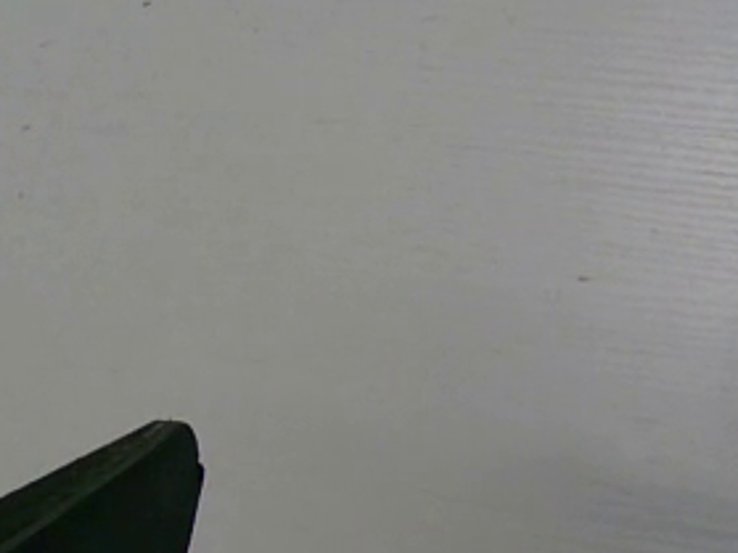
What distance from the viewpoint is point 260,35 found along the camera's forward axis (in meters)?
0.371

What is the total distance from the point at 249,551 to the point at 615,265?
15.1cm

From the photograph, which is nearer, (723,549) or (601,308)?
(723,549)

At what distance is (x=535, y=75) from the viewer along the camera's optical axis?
13.01 inches

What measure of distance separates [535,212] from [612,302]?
0.038 m

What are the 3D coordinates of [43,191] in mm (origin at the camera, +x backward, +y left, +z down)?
(-396, 116, -30)

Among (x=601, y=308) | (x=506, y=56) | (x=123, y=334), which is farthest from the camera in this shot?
(x=123, y=334)

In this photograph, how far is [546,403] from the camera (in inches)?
12.37

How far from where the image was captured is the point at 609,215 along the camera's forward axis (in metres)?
0.315

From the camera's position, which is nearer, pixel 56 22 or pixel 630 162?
pixel 630 162

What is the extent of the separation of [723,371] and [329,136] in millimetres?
151

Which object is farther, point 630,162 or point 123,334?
point 123,334

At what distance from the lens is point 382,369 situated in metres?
0.336

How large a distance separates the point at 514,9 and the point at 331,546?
18.2cm

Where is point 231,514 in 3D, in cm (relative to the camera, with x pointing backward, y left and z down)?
(-34.9, 4.5, 7.9)

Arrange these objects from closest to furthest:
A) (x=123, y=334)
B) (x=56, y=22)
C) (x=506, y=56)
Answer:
(x=506, y=56) < (x=123, y=334) < (x=56, y=22)

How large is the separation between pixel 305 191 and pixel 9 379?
13.0cm

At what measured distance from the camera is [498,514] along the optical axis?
0.315 m

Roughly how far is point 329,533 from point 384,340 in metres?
0.065

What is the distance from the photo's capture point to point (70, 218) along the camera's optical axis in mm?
390

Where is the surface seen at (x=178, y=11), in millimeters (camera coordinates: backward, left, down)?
(-385, 66, -93)

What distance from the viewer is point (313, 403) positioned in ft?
1.128

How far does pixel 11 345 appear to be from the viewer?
392mm
